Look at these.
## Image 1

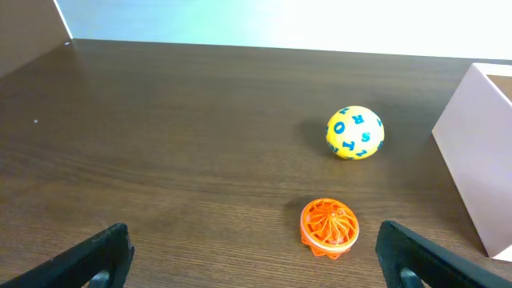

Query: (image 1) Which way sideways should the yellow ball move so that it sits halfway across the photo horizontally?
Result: left
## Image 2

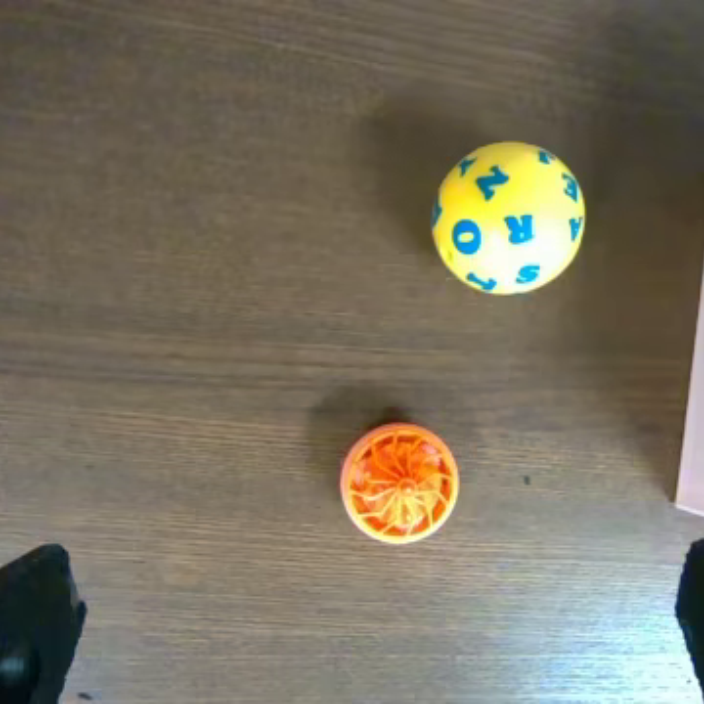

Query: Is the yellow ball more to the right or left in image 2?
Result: right
